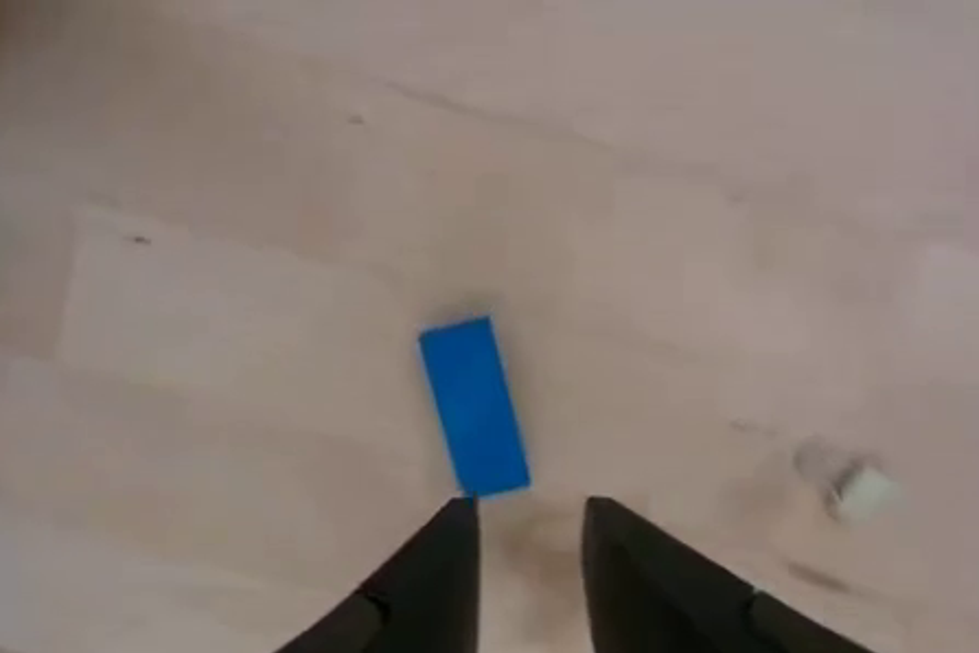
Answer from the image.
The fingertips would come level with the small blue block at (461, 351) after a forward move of 3in.
